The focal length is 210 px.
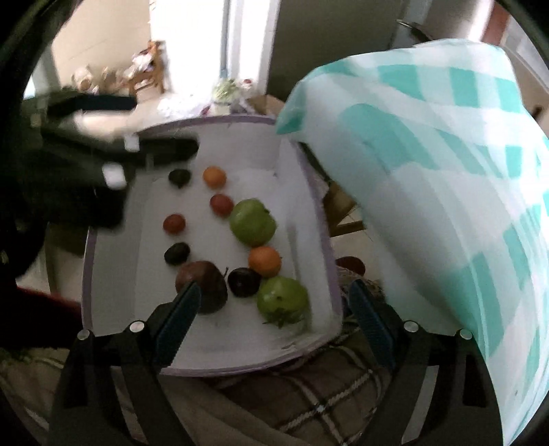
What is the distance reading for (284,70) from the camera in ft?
2.553

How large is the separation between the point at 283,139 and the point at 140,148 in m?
0.267

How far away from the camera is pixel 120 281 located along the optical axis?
217 millimetres

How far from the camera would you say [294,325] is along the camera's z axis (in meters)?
0.252

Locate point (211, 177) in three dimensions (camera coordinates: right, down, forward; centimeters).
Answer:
(-10.4, -8.2, 32.2)

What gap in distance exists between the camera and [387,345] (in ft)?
0.208

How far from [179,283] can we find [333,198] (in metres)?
0.199

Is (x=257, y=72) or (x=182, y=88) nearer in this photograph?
(x=257, y=72)

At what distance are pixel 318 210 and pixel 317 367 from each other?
159 millimetres

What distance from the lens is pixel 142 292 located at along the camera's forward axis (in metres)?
0.249

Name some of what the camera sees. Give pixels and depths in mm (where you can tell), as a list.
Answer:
- large reddish-brown fruit [202,286]
- big green fruit [252,222]: 264 mm
- blurred teal-and-white checked cloth [428,189]: 89 mm
- dark plum [244,282]: 252 mm

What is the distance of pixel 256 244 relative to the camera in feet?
0.908

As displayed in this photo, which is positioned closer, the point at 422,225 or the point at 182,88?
the point at 422,225

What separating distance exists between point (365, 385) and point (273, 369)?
3.72 inches

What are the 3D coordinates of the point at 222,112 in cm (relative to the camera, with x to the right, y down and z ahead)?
(-28.8, -62.8, 99.0)

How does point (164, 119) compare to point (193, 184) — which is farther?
point (164, 119)

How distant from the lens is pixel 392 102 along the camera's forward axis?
0.137 metres

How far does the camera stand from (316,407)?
0.134 meters
